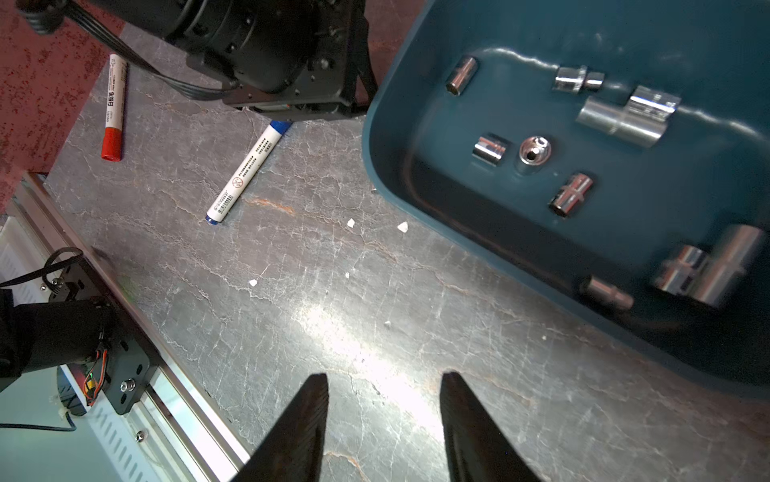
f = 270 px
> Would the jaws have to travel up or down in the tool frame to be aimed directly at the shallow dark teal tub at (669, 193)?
up
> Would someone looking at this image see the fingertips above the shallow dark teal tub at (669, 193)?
no
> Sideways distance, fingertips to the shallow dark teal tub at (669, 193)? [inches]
7.5 right
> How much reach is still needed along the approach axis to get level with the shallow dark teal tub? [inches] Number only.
4.3
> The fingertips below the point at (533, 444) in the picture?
no
